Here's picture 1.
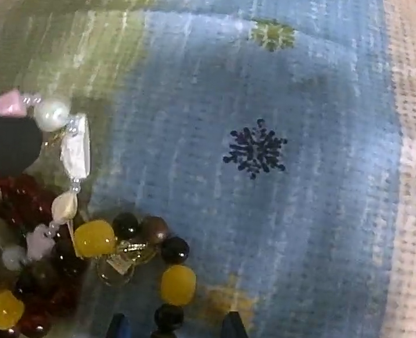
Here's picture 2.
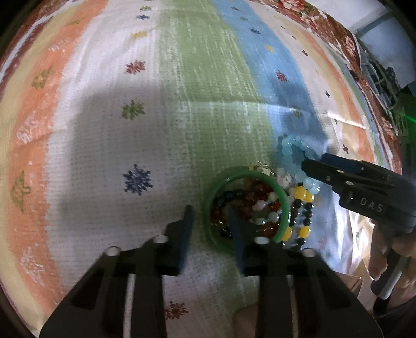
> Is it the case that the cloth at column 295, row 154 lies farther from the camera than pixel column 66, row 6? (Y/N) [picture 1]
N
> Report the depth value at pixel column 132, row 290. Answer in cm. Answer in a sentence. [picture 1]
The photo places pixel column 132, row 290 at a depth of 12 cm.
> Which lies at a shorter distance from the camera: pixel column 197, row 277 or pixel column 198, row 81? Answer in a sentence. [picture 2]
Looking at pixel column 197, row 277 and pixel column 198, row 81, the camera sits closer to pixel column 197, row 277.
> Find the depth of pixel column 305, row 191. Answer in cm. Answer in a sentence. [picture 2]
The estimated depth of pixel column 305, row 191 from the camera is 14 cm.
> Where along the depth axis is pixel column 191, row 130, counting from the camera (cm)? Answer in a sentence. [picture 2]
The camera depth at pixel column 191, row 130 is 13 cm.
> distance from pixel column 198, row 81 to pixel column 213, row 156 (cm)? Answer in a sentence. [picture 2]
The actual distance between pixel column 198, row 81 and pixel column 213, row 156 is close to 8 cm.
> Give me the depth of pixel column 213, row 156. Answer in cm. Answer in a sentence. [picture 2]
Pixel column 213, row 156 appears at a camera distance of 13 cm.
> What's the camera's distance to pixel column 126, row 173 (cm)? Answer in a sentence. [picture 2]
The depth of pixel column 126, row 173 is 11 cm.
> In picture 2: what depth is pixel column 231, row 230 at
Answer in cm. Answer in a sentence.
As far as I can tell, pixel column 231, row 230 is 9 cm from the camera.
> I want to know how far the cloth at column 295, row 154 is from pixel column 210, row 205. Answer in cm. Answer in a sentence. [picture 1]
The segment joining the cloth at column 295, row 154 and pixel column 210, row 205 has a length of 4 cm.
